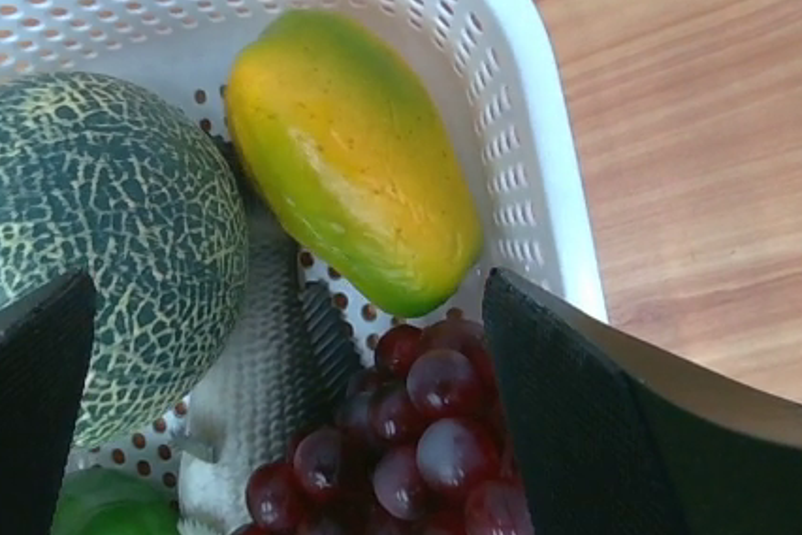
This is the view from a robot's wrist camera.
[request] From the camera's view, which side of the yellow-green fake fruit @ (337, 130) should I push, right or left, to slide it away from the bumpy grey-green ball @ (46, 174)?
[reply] left
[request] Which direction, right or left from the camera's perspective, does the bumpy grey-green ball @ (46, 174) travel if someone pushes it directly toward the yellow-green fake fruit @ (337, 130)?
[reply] right
